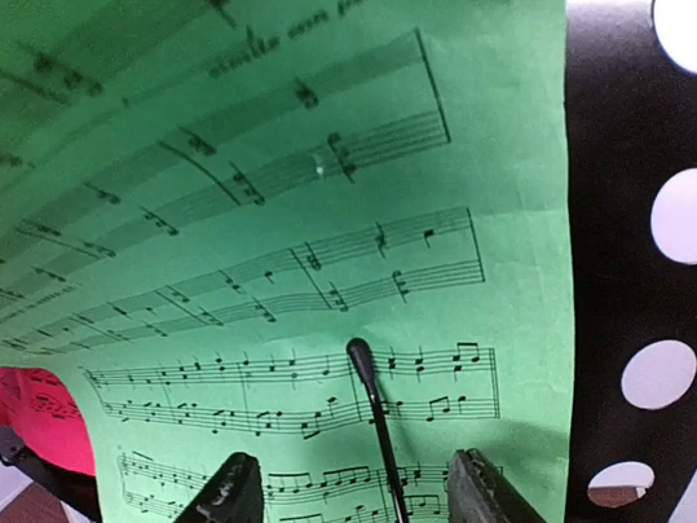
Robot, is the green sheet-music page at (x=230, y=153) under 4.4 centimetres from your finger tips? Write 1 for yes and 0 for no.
0

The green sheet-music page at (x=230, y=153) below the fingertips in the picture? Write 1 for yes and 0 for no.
0

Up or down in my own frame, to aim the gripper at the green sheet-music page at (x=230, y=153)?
up

